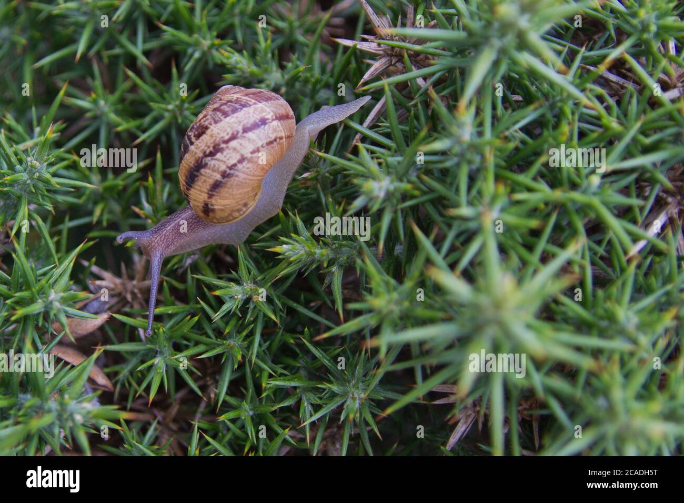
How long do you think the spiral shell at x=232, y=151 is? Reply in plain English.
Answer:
The actual length of the spiral shell at x=232, y=151 is close to 2.8 centimeters.
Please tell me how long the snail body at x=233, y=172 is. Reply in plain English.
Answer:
Judging from the image, the snail body at x=233, y=172 is about 6.3 centimeters long.
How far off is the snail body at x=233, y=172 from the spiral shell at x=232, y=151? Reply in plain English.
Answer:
In the real scene, the spiral shell at x=232, y=151 and the snail body at x=233, y=172 are separated by 0.4 centimeters, point to point.
